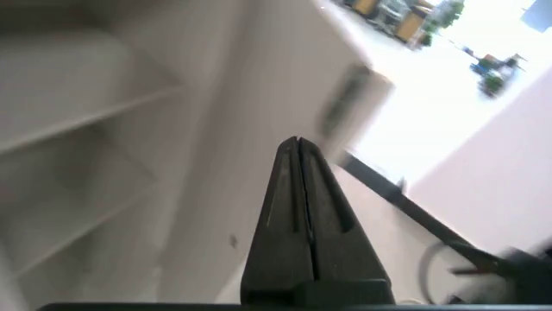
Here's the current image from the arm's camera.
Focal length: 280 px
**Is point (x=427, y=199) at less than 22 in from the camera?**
no

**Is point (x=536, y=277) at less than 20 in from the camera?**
yes

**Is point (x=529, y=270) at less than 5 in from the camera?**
no

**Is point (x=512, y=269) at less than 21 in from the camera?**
yes

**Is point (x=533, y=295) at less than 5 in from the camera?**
no

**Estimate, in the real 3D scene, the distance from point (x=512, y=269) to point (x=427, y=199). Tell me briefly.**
~45.4 in

